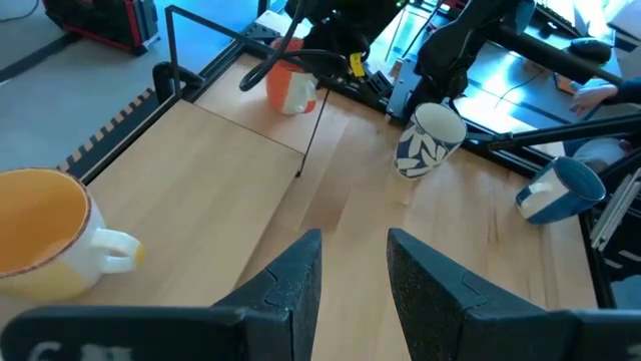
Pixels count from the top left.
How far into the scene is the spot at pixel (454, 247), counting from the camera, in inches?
Approximately 19.3 in.

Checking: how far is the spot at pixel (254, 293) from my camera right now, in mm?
Maybe 63 mm.

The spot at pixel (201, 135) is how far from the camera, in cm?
42.9 cm or so.

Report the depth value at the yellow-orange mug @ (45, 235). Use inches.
Estimated at 10.2 in.

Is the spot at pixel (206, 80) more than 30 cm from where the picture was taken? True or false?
true

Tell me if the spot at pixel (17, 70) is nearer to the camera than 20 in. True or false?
false

